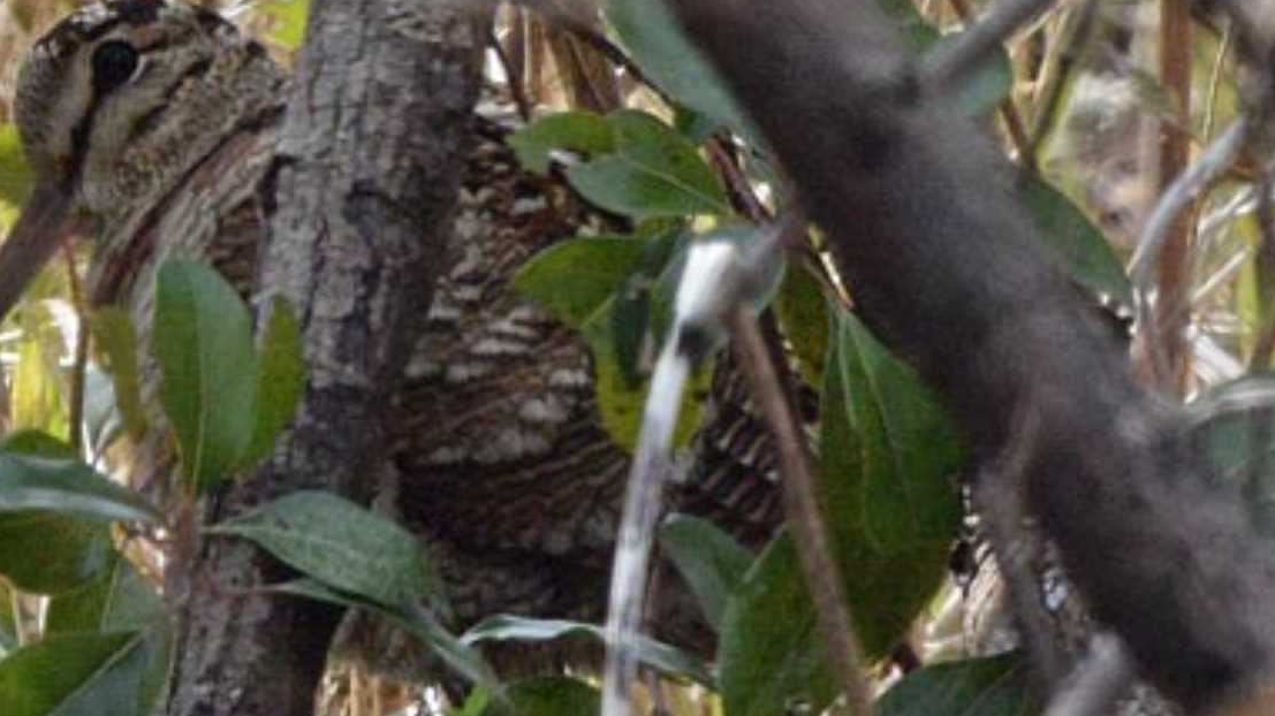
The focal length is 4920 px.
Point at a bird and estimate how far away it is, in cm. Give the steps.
Pixel: (472, 364)
Edges: (19, 82), (754, 548)
Apparent size = sqrt((754 - 19)^2 + (548 - 82)^2) = 870 px
Actual size ≈ 18.0 cm
Distance from the camera = focal length * actual size / apparent size = 4920 * 18.0 / 870 = 101.8 cm
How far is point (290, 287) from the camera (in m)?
0.836
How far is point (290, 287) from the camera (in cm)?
83.6
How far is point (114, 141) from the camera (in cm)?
110.0
